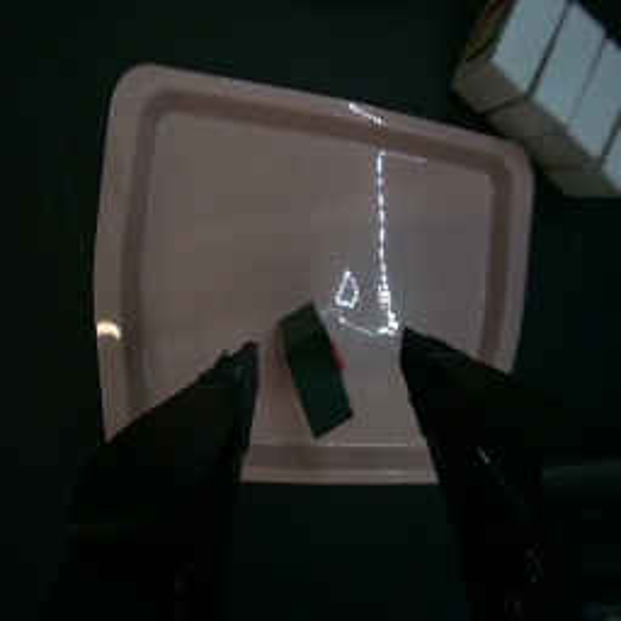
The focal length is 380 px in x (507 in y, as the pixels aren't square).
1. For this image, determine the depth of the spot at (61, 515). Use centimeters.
~22.3 centimetres
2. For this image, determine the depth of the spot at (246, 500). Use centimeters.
~24.4 centimetres
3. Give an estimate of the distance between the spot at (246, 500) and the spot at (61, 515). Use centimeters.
~10.8 centimetres
